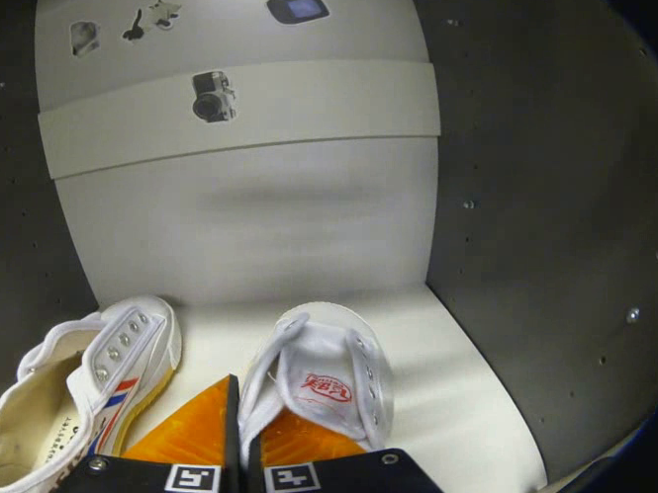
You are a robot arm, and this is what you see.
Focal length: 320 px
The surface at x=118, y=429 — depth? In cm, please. 11.2 cm.
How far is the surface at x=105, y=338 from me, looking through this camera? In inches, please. 5.4 in.
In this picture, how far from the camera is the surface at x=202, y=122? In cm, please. 21.4 cm.
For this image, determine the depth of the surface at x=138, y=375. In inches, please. 5.8 in.
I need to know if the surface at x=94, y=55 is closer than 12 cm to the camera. No.
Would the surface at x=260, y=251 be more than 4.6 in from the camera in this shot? Yes.
